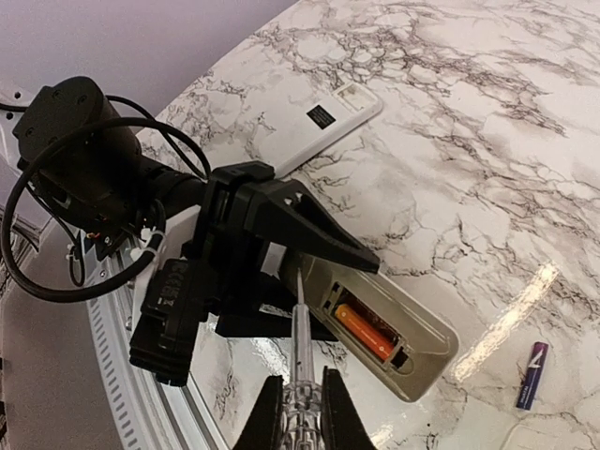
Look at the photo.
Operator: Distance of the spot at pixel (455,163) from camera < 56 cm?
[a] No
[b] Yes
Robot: [b]
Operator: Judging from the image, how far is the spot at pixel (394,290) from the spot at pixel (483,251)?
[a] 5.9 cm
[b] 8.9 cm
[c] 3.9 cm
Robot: [b]
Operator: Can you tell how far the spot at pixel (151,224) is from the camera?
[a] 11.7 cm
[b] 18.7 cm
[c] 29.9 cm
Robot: [b]
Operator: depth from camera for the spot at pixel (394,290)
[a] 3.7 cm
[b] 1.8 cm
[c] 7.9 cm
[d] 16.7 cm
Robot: [d]
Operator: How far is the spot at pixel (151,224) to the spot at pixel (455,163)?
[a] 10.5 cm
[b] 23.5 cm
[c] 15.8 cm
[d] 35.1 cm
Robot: [b]
